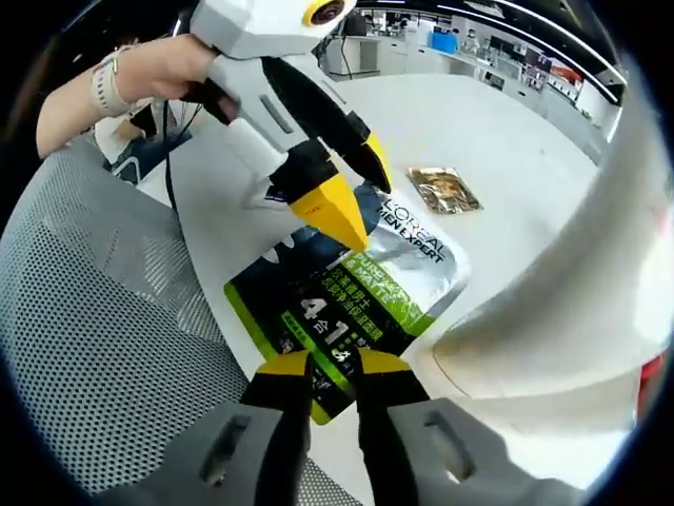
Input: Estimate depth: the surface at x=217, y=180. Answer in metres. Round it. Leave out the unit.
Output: 0.22
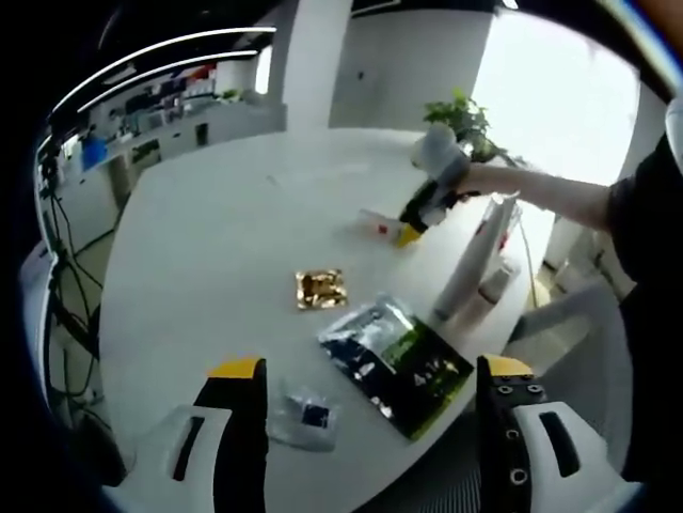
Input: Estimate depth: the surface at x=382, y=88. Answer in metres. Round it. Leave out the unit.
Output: 2.23
